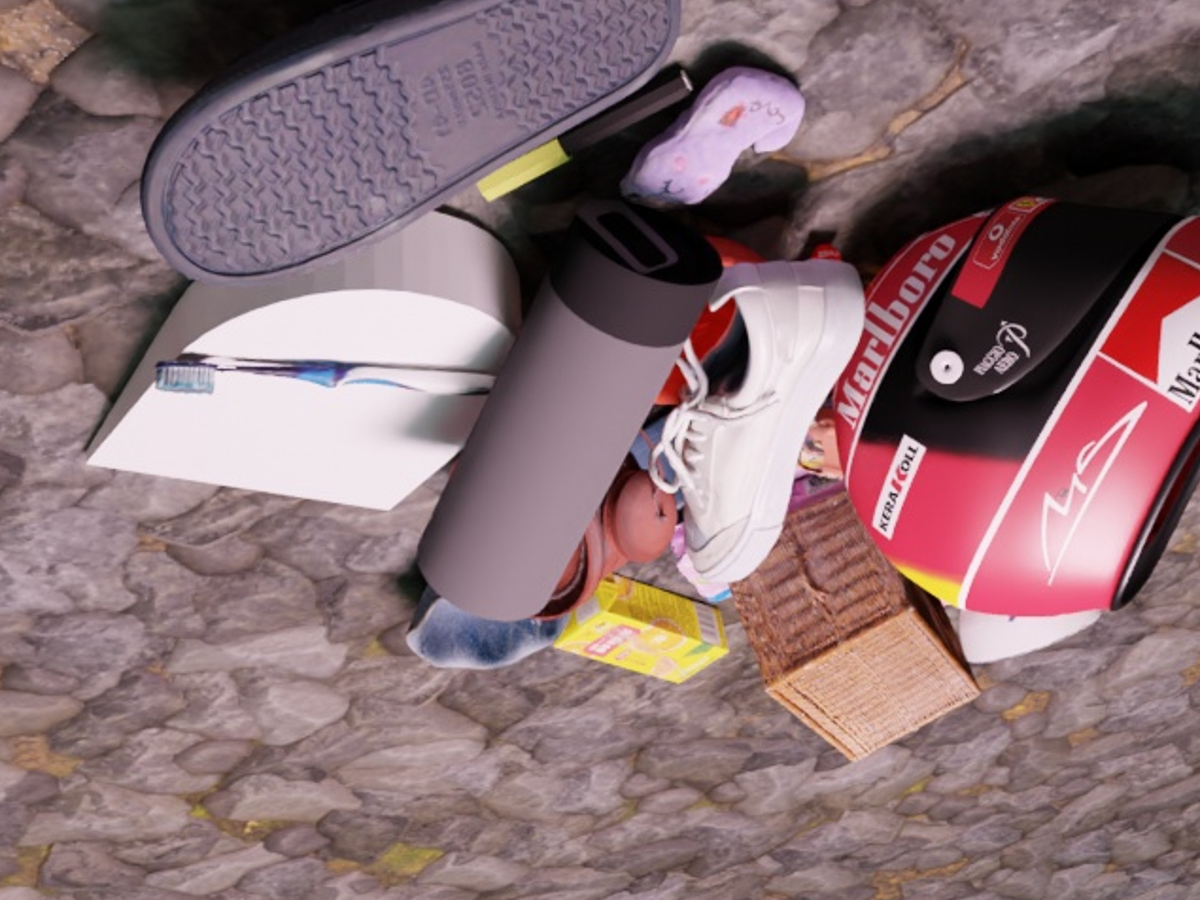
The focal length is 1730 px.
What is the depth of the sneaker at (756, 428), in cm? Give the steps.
Edges: (834, 258), (697, 591)
Actual size parallel to the image plane ≈ 20.8 cm
Apparent size = √((834 − 697)² + (591 − 258)²) = 360 px
Depth = focal length × actual size ÷ apparent size = 1730 × 20.8 ÷ 360 = 100.0 cm
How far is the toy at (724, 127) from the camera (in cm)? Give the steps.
Edges: (784, 75), (653, 207)
Actual size parallel to the image plane ≈ 9.8 cm
Apparent size = √((784 − 653)² + (207 − 75)²) = 186 px
Depth = focal length × actual size ÷ apparent size = 1730 × 9.8 ÷ 186 = 91.2 cm
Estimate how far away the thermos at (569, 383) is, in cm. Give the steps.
Edges: (661, 214), (463, 611)
Actual size parallel to the image plane ≈ 24.2 cm
Apparent size = √((661 − 463)² + (611 − 214)²) = 444 px
Depth = focal length × actual size ÷ apparent size = 1730 × 24.2 ÷ 444 = 94.3 cm
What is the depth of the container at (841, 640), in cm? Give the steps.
Edges: (796, 501), (965, 705)
Actual size parallel to the image plane ≈ 18.8 cm
Apparent size = √((965 − 796)² + (705 − 501)²) = 265 px
Depth = focal length × actual size ÷ apparent size = 1730 × 18.8 ÷ 265 = 122.7 cm
